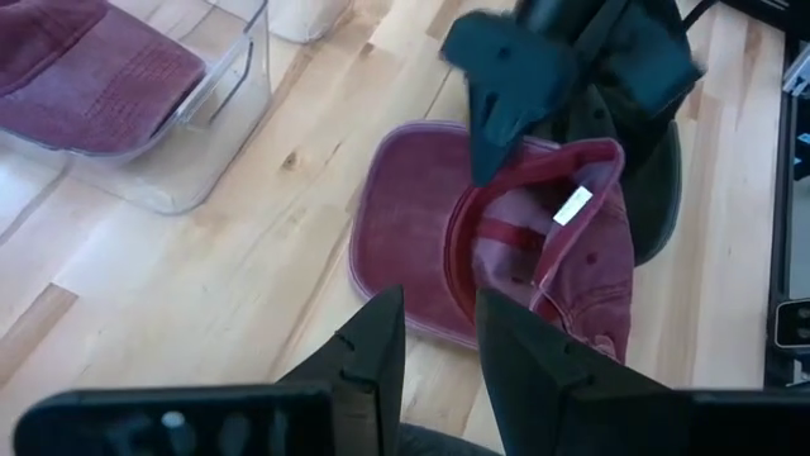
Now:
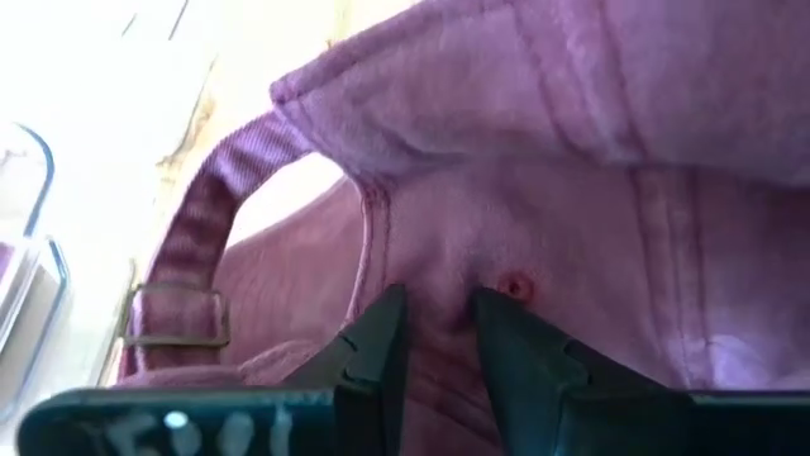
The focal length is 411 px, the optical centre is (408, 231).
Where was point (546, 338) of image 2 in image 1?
on the gripper
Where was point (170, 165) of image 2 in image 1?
[311, 46]
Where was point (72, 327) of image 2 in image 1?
[223, 125]
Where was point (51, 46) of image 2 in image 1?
out of view
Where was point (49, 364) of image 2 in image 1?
[204, 141]
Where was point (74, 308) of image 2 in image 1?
[226, 114]
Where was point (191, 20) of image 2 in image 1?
out of view
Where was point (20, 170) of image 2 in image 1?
[218, 20]
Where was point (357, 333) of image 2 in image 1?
on the gripper
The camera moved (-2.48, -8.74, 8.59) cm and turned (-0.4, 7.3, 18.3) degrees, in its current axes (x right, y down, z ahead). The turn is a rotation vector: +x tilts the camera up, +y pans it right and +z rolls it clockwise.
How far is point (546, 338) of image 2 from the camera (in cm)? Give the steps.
Same point in image 1: it moves with the camera, so can't triangulate
Depth by eye ≈ 7.5 cm
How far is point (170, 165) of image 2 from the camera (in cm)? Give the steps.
Same point in image 1: (311, 46)
Lens distortion: small
Without the rotation = (311, 46) rotated by (0.4, -7.3, -18.3) degrees = (197, 84)
Disparity in y = 84 - 165 = -81 px
Pixels from centre = 84 - 231 = -147 px
Depth = (focal length * move down - pixels from centre * move ahead) / disparity = (411 * (-8.74) - (-147) * 8.59) / (-81) = (-3592.14 - (-1262.73)) / (-81) = -2329.41 / (-81) = 28.8 cm
